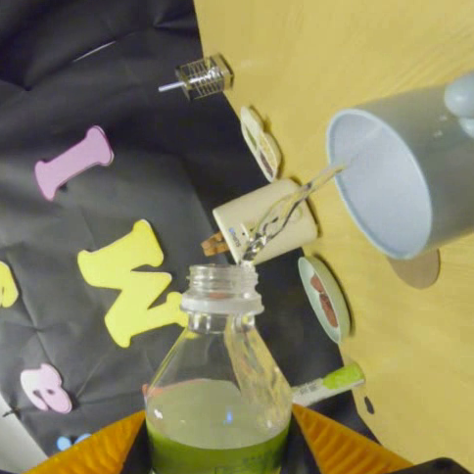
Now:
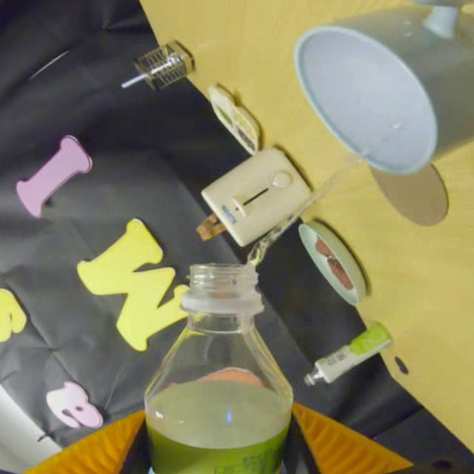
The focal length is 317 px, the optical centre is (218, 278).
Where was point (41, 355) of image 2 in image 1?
[25, 333]
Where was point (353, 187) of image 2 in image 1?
[355, 236]
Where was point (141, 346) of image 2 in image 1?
[124, 343]
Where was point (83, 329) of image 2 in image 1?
[71, 316]
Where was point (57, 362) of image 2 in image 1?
[39, 343]
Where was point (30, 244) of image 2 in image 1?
[37, 224]
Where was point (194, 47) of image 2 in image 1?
[236, 64]
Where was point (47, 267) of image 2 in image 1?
[48, 250]
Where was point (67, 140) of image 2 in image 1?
[93, 130]
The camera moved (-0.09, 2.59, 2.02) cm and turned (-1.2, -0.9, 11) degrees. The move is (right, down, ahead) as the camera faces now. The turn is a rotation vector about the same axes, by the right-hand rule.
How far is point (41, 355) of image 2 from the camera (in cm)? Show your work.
In image 1: (25, 333)
Lens distortion: too large to triangulate
Estimated depth ≈ 104.9 cm
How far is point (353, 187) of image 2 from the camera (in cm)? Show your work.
In image 1: (355, 236)
Lens distortion: too large to triangulate
Estimated depth ≈ 43.6 cm
